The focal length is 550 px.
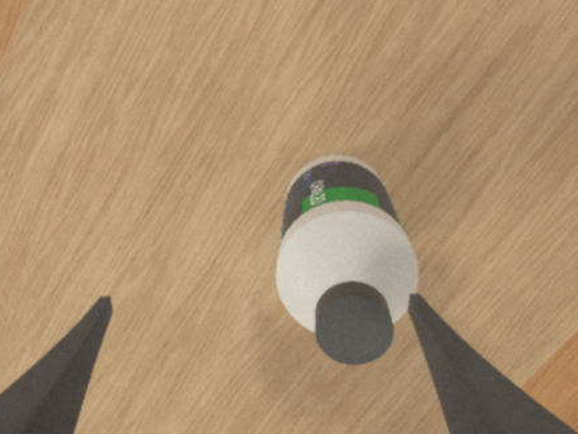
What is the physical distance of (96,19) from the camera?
1.052 ft

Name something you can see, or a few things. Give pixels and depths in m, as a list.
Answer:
- bottle (345,259): 0.231 m

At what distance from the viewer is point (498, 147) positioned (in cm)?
34.0

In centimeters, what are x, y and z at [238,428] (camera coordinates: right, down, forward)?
(-3.9, 16.0, 42.0)

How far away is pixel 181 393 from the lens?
411 mm

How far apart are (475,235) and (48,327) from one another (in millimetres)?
305

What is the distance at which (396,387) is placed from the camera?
1.319 feet

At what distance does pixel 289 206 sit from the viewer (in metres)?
0.300

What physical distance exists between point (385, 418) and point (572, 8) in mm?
295

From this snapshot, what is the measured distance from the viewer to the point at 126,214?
0.363 metres

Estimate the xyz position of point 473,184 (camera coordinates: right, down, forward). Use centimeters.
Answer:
(11.4, -2.1, 34.8)

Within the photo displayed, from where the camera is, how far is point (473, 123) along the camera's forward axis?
33.5cm

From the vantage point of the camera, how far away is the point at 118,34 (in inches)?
12.74
